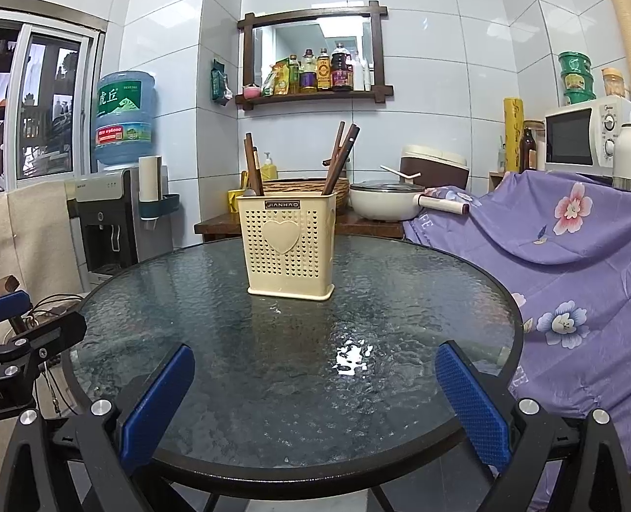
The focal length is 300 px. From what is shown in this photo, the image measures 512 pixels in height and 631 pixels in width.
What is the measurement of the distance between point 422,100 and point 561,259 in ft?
3.352

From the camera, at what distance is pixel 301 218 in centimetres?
41.6

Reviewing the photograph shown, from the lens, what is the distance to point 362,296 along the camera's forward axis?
1.518 feet

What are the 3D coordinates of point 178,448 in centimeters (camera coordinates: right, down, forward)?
(-10.6, 15.0, 18.1)

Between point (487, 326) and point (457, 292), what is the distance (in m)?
0.114

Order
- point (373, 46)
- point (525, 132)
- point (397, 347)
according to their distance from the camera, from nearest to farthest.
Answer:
point (397, 347) → point (525, 132) → point (373, 46)

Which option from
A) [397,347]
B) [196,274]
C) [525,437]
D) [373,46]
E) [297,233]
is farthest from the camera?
[373,46]

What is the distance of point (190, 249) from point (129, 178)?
0.459m

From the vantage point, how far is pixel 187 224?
3.924ft

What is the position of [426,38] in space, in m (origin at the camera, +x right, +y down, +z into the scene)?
(0.553, -1.084, 1.136)

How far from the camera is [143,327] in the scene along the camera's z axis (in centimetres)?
36.2

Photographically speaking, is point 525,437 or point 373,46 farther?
point 373,46

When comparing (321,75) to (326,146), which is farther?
(326,146)

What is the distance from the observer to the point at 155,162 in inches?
36.80

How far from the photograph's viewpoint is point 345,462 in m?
0.177

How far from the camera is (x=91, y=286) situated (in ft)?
3.441

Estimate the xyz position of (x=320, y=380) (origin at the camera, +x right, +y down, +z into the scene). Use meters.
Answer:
(0.005, 0.121, 0.275)

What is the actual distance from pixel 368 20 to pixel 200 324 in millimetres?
1563

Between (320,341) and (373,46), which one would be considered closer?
(320,341)

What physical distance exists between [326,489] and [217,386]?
14.7cm

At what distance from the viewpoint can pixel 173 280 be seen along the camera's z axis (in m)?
0.539

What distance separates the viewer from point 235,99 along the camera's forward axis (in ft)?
4.445

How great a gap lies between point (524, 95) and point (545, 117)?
0.373 m
